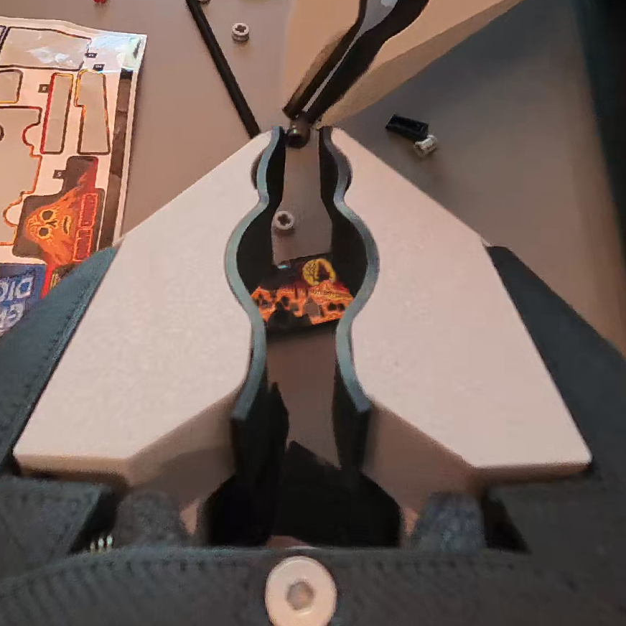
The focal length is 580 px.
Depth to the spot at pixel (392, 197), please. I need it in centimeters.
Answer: 10 centimeters
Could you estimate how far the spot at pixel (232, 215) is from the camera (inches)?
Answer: 4 inches
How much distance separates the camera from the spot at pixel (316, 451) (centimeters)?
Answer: 19 centimeters
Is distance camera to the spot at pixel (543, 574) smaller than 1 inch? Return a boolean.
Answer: False
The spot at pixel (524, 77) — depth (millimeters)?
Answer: 252 millimeters
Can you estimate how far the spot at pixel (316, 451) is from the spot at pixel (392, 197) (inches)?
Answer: 4 inches
